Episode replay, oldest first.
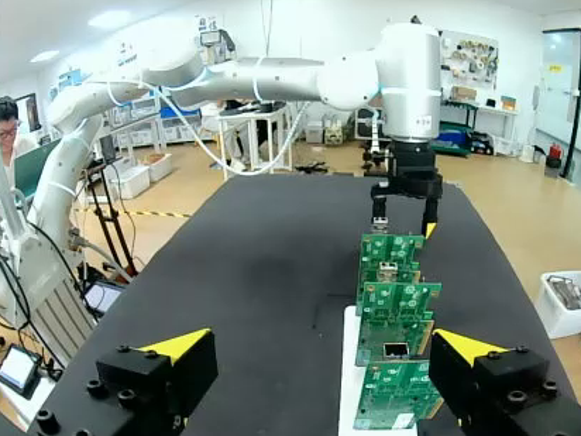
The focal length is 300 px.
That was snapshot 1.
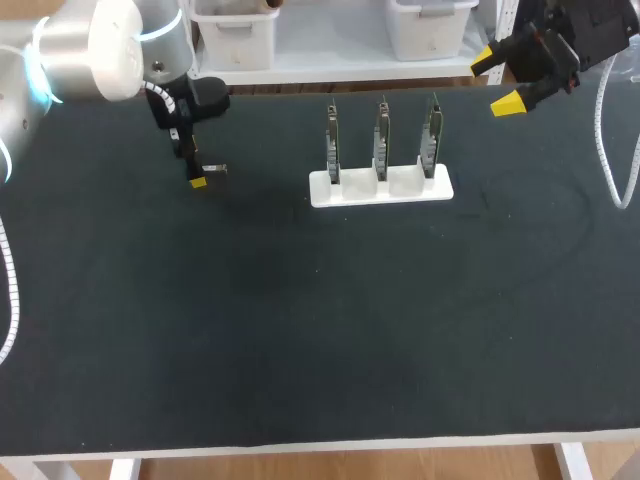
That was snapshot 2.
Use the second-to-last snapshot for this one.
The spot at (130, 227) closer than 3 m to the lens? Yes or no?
yes
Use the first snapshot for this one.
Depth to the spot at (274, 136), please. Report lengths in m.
3.13
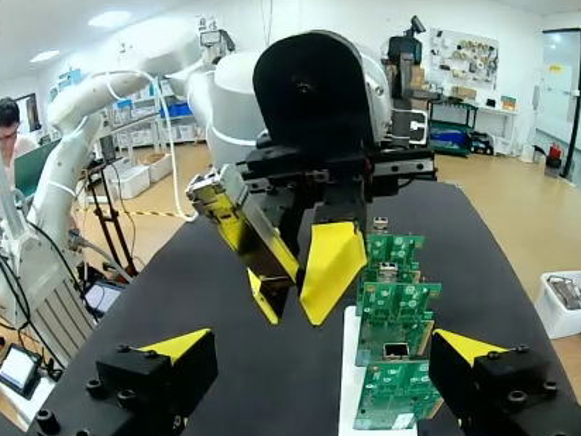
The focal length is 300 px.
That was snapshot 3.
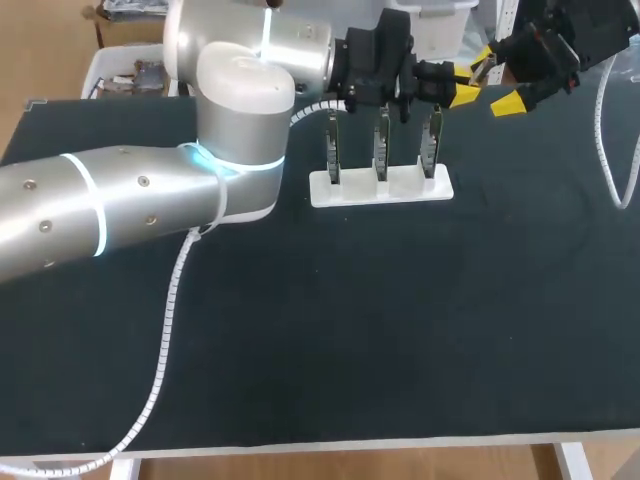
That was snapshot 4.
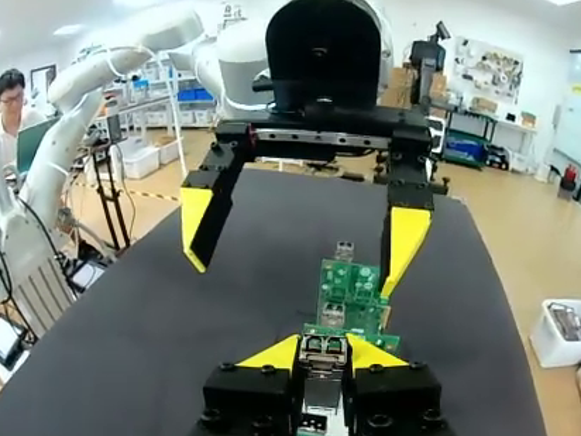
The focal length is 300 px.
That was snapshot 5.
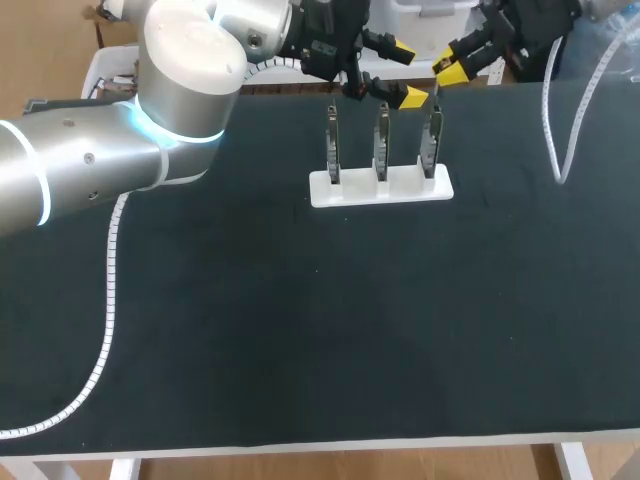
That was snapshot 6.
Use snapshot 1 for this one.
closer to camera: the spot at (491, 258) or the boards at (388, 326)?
boards at (388, 326)
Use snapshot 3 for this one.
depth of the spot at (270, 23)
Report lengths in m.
3.63
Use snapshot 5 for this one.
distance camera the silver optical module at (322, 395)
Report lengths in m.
0.10
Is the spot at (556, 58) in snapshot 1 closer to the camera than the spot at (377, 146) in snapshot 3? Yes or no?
no
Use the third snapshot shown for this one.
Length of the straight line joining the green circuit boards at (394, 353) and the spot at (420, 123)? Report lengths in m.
3.60
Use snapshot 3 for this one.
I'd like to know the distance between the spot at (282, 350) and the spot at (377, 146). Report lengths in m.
0.27
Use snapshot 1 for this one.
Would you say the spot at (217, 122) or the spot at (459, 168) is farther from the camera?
spot at (459, 168)
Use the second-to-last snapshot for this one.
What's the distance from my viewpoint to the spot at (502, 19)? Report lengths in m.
2.62
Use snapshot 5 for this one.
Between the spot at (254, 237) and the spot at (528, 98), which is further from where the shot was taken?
spot at (528, 98)
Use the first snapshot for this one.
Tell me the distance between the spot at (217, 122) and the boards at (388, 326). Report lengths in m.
2.62
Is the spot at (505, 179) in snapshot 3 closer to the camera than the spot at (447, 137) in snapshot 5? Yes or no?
yes
